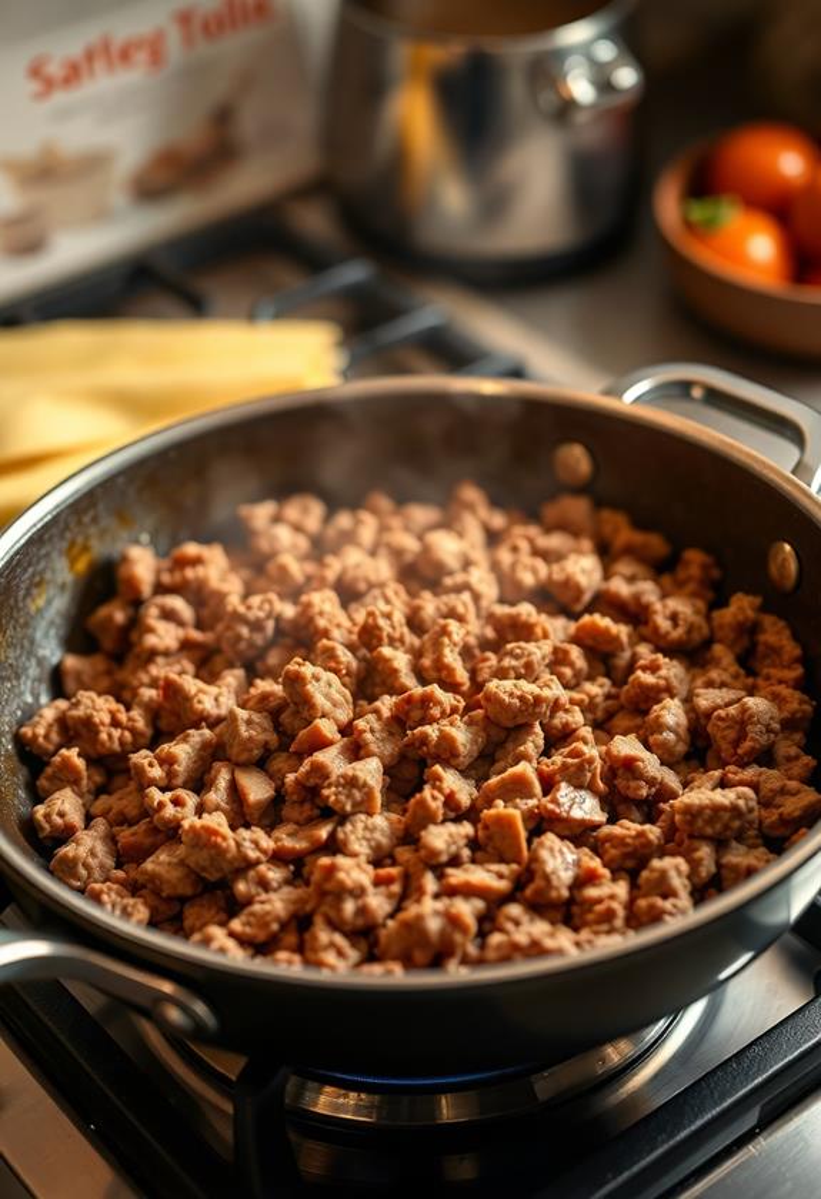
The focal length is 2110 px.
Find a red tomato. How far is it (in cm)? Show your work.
Position in the image: (741, 237)
Endpoints: (686, 203), (794, 270)
Span in the image = √((794 − 686)² + (270 − 203)²) = 127 px
True span ≈ 6.1 cm
Depth = focal length × true span / span in the image = 2110 × 6.1 / 127 = 101.3 cm
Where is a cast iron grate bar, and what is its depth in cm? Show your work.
Position in the image: (314, 289)
Endpoints: (252, 314), (373, 264)
Span in the image = √((373 − 252)² + (314 − 264)²) = 131 px
True span ≈ 6.3 cm
Depth = focal length × true span / span in the image = 2110 × 6.3 / 131 = 101.5 cm
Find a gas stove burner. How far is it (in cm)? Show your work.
Position in the image: (431, 1091)
Endpoints: (166, 1069), (667, 1061)
Span in the image = √((667 − 166)² + (1069 − 1061)²) = 501 px
True span ≈ 17.4 cm
Depth = focal length × true span / span in the image = 2110 × 17.4 / 501 = 73.3 cm
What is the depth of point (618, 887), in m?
0.708
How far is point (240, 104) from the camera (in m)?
1.080
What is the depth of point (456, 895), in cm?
70.1
